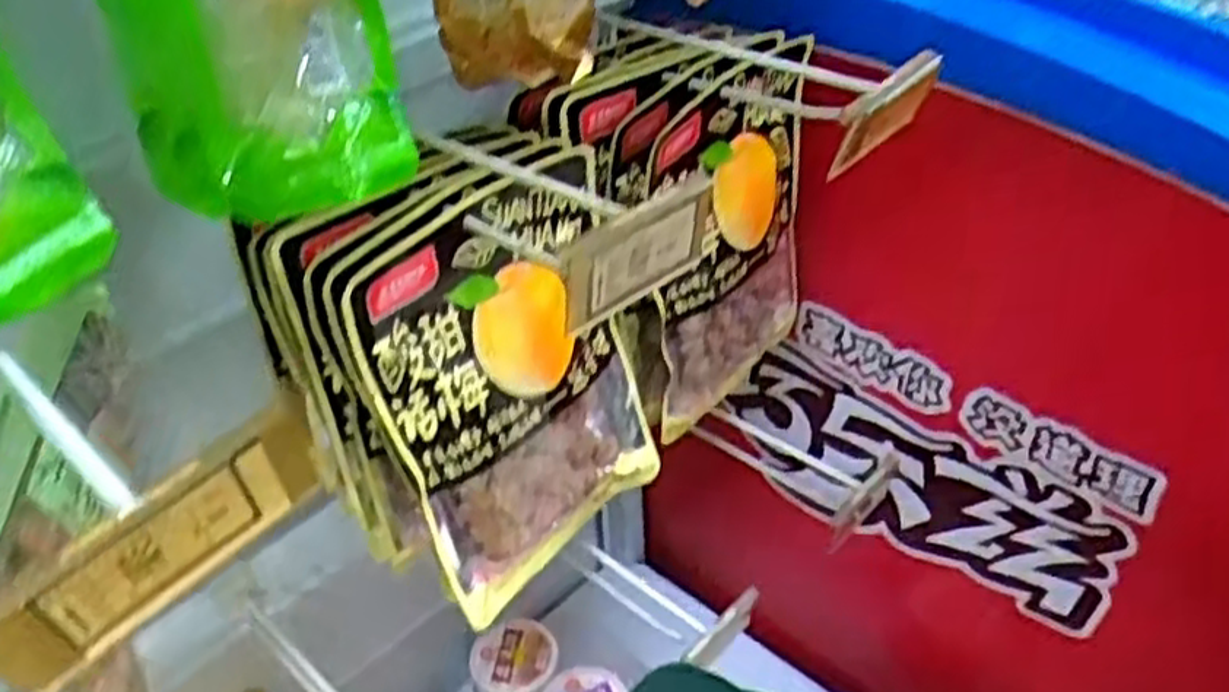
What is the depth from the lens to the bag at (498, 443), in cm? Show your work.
Edges: (439, 213), (576, 535)
Physical span across the view ≈ 19.4 cm
Span in the image = sqrt((576 - 439)^2 + (535 - 213)^2) = 350 px
Focal length ≈ 1010 px
Depth = focal length * physical span / span in the image = 1010 * 19.4 / 350 = 56.0 cm
